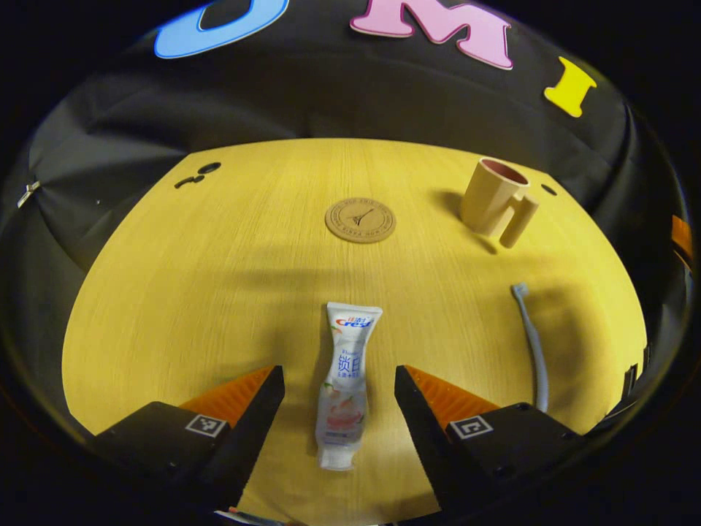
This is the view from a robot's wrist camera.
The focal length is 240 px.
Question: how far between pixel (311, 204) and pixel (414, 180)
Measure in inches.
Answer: Straight line: 7.6 inches.

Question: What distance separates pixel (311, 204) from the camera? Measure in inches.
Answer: About 12.4 inches.

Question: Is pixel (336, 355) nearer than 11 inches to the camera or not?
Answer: Yes

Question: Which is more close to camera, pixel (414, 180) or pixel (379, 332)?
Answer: That's pixel (379, 332).

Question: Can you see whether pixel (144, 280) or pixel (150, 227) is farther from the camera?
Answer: Probably pixel (150, 227).

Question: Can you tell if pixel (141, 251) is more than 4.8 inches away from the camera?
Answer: Yes

